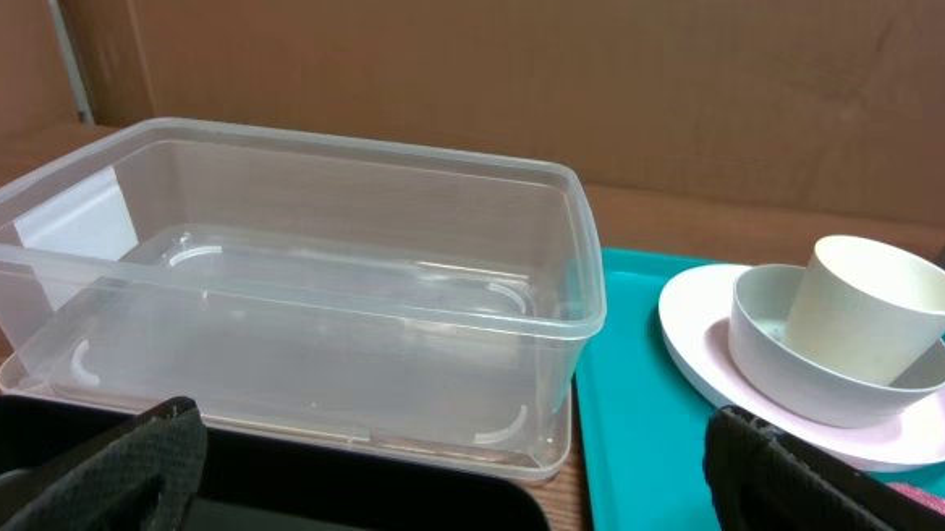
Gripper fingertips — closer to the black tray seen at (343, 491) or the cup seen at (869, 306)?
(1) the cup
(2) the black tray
2
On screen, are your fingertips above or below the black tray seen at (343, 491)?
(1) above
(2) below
1
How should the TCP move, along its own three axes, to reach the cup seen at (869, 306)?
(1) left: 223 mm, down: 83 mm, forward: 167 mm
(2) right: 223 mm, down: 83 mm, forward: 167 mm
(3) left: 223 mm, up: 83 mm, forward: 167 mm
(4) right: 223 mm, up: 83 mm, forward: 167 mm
2
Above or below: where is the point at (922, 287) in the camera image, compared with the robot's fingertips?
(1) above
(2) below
1
